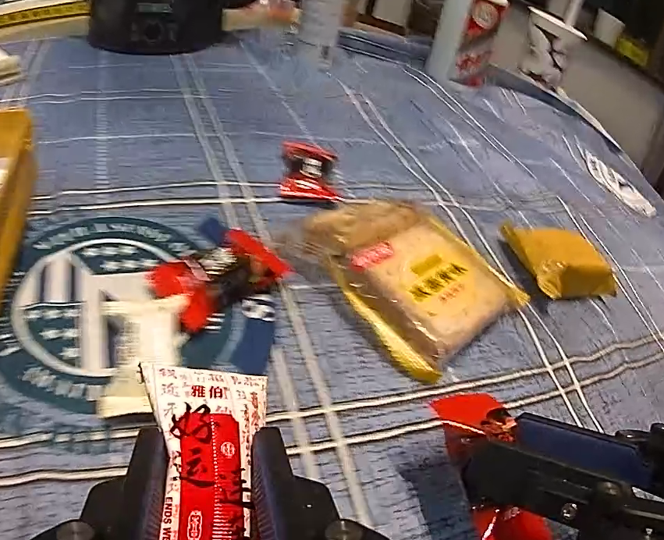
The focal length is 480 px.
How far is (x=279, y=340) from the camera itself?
8.29 inches

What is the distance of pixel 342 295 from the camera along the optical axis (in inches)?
9.61

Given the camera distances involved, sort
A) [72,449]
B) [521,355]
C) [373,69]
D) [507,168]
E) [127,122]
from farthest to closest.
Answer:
[373,69], [507,168], [127,122], [521,355], [72,449]

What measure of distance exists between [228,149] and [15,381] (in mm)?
214

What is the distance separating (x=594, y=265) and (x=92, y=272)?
12.17 inches

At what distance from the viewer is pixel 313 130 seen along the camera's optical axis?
375 millimetres

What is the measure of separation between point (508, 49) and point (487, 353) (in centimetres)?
152.0

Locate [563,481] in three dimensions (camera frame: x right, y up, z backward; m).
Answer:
(0.072, -0.058, -0.121)

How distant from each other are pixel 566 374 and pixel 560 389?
14 millimetres

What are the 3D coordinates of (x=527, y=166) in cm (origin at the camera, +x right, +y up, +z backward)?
(20.2, 10.5, -45.5)

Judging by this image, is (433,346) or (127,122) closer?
(433,346)

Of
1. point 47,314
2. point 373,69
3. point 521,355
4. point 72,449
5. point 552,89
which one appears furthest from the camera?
point 552,89

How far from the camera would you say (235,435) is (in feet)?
0.40

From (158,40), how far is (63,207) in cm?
28.3

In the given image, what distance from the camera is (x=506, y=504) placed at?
145 millimetres

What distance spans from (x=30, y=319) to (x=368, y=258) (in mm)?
162

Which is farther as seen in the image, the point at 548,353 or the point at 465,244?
the point at 465,244

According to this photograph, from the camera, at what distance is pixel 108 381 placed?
0.17m

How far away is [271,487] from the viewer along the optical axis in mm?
94

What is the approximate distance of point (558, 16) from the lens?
1355 millimetres

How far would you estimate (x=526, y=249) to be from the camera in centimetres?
30.2

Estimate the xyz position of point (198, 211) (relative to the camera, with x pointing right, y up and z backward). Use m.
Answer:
(-0.074, 0.033, -0.262)

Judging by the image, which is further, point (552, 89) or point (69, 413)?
point (552, 89)
